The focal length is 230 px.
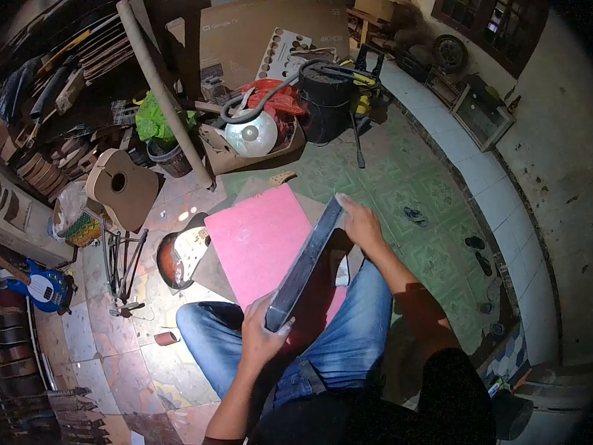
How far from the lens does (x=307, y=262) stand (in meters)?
0.472

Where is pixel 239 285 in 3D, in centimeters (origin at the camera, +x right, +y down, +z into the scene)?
(-18.0, 20.0, 69.0)

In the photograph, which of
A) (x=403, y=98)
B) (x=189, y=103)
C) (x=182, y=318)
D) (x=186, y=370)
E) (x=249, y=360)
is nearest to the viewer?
(x=249, y=360)

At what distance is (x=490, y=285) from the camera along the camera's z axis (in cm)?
110.6

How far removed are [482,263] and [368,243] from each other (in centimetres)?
135.6

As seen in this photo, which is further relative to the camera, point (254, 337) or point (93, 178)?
point (93, 178)

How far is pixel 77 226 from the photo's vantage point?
0.876m

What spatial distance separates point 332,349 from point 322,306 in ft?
0.577

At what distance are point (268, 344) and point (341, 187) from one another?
110.0 cm

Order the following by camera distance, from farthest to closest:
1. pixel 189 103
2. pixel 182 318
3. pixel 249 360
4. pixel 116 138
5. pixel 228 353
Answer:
pixel 189 103
pixel 116 138
pixel 182 318
pixel 228 353
pixel 249 360

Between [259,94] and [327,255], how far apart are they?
3.363 ft

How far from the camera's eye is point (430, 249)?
1.207 metres

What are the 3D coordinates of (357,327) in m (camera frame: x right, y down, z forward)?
(0.162, 0.273, 0.536)

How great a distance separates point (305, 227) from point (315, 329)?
33.9 cm

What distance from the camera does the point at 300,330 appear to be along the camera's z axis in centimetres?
66.2

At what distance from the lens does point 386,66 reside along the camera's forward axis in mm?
1774

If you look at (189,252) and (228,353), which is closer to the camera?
(228,353)

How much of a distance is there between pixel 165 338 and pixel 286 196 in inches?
36.37

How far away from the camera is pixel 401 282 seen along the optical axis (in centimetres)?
40.0

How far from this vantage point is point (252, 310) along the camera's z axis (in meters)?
0.406

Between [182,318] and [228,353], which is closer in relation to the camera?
[228,353]

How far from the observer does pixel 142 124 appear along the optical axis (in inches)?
34.89

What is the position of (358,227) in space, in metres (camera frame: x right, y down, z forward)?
(0.133, 0.010, 0.480)
